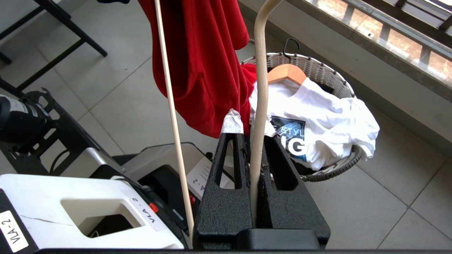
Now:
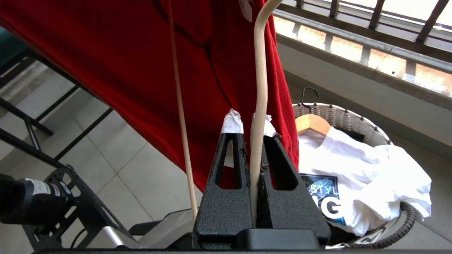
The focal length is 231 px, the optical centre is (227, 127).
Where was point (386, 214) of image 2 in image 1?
[339, 152]
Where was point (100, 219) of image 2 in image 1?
[82, 141]
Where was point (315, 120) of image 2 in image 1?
[293, 70]
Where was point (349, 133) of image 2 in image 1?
[321, 85]
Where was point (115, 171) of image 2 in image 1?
[87, 108]
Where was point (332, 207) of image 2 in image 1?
[297, 146]
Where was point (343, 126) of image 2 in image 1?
[316, 79]
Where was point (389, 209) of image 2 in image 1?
[342, 149]
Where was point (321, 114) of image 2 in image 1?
[299, 66]
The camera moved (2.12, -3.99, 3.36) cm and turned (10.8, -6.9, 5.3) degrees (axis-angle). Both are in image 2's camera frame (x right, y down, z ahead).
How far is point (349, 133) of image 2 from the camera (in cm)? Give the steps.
In image 1: (321, 85)
Lens distortion: small
Corrected for the turn = (321, 85) rotated by (-10.8, 6.9, -5.3) degrees = (350, 118)
Shift in y = 118 − 133 = -15 px
Pixels from centre = 118 − 127 = -9 px
Depth = (focal length × move down − pixels from centre × move ahead) / shift = (231 × (-3.99) − (-9) × 3.36) / (-15) = (-921.69 − (-30.24)) / (-15) = -891.45 / (-15) = 59.4 cm
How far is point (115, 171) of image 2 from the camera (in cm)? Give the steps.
In image 1: (87, 108)
Lens distortion: small
Corrected for the turn = (87, 108) rotated by (-10.8, 6.9, -5.3) degrees = (123, 163)
Shift in x = 123 − 115 = 8 px, too small to triangulate
Estimated depth ≈ 111.3 cm
